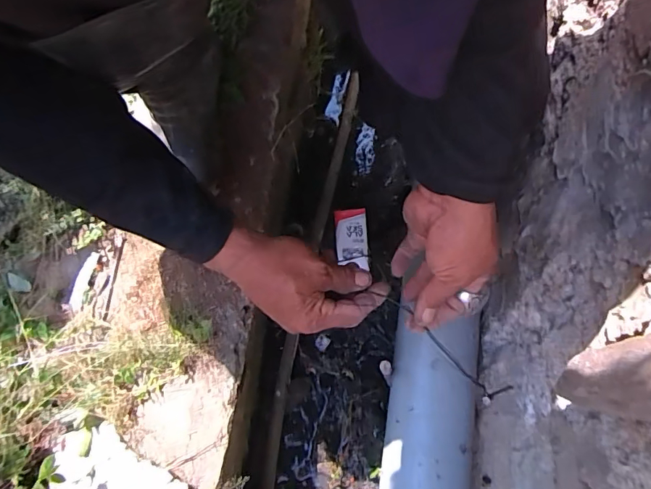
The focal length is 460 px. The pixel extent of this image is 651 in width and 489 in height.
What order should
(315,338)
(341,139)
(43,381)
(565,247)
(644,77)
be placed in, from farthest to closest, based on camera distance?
(341,139) > (315,338) > (43,381) > (565,247) > (644,77)

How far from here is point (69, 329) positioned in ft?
1.653

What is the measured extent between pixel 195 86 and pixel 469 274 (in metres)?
0.346

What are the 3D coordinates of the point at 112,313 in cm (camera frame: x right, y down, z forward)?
(-24.2, 7.8, 51.9)

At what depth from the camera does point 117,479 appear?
1.491ft

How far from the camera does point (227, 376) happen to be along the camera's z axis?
501 millimetres

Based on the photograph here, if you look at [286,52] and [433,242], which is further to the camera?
[286,52]

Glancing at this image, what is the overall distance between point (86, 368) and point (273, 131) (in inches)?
13.58

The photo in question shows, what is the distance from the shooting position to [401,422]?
453 mm

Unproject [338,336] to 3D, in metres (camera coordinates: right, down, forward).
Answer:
(0.021, 0.146, 0.731)

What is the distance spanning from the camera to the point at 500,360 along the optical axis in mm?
486

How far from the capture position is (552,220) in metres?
0.398

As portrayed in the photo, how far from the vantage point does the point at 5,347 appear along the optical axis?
0.496 m

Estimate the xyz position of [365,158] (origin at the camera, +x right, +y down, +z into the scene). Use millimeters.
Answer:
(70, -150, 800)

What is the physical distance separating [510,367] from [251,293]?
280 millimetres

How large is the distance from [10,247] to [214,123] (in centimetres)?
26.8

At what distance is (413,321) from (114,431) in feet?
1.087

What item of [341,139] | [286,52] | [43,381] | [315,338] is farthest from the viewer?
[341,139]

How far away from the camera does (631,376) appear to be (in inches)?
8.75

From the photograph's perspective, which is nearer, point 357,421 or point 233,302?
point 233,302

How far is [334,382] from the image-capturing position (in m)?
0.709

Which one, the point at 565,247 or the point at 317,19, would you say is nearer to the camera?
the point at 565,247

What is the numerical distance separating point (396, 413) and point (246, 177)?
0.320 m
